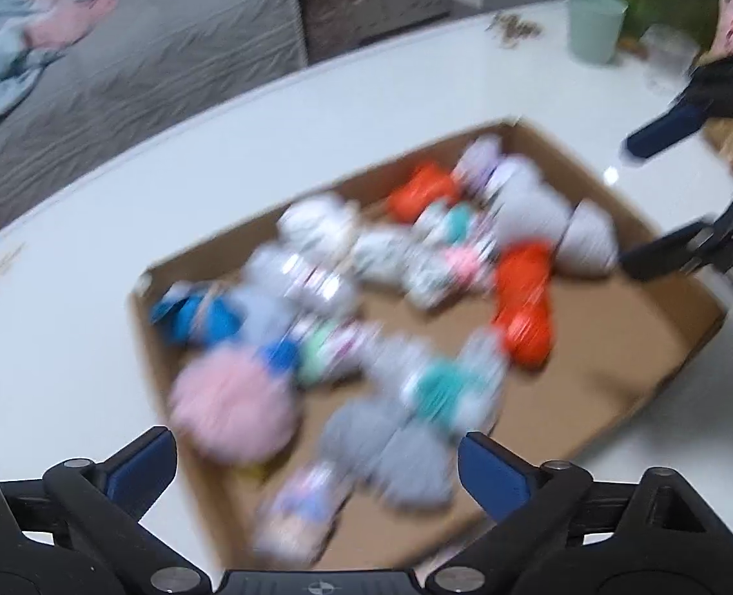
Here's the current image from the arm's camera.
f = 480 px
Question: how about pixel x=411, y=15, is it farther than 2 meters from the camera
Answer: No

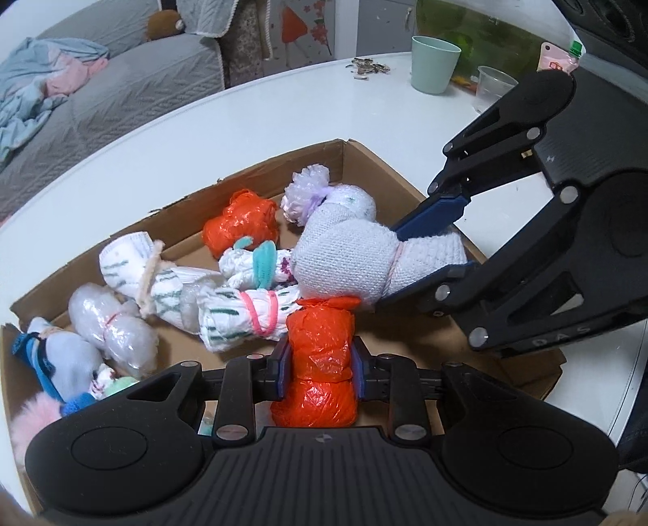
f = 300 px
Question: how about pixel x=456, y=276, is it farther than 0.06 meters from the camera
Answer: Yes

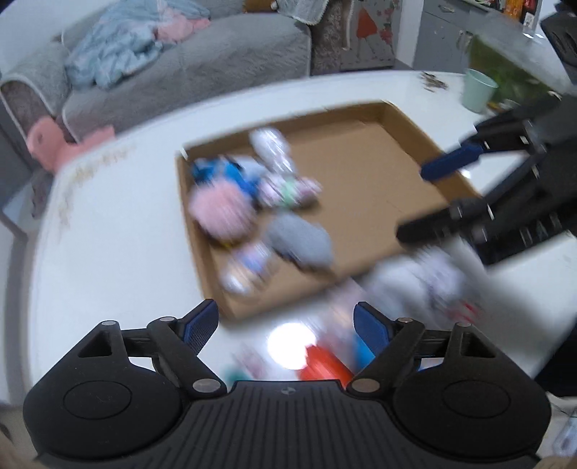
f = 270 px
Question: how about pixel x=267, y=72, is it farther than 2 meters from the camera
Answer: No

